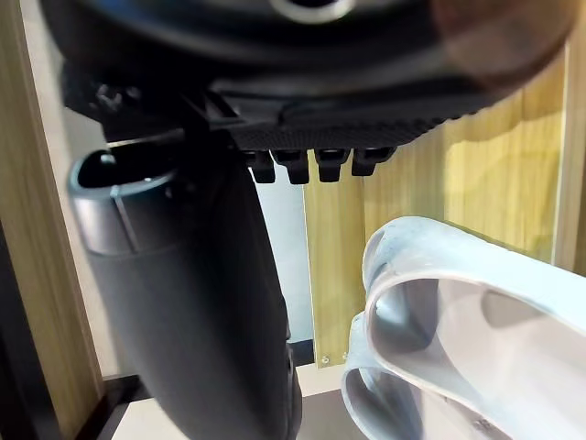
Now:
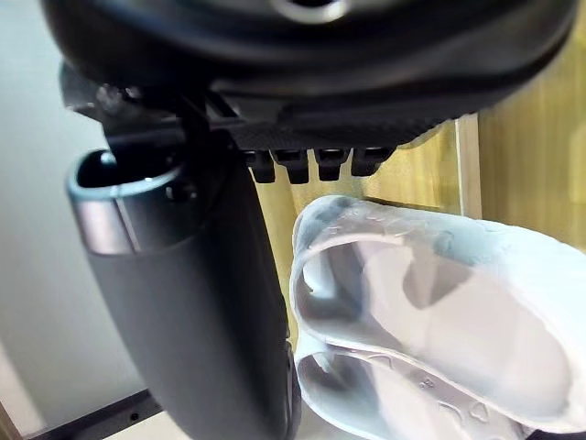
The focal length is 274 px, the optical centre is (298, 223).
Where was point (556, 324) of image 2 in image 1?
out of view
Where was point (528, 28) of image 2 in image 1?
on the gripper
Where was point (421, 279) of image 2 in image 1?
[496, 319]
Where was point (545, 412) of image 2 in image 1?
out of view
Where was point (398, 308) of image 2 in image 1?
[465, 342]
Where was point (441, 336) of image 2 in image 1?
[507, 379]
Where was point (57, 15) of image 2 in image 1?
on the gripper
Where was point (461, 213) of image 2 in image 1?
[547, 263]
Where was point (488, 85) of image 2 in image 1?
on the gripper
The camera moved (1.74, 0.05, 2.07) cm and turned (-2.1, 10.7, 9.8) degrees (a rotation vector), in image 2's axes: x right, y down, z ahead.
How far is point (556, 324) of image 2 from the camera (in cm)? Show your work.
In image 1: out of view, so can't triangulate
Estimated depth: about 8.8 cm
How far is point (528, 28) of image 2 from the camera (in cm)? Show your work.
In image 1: it moves with the camera, so can't triangulate
Estimated depth: about 4.3 cm
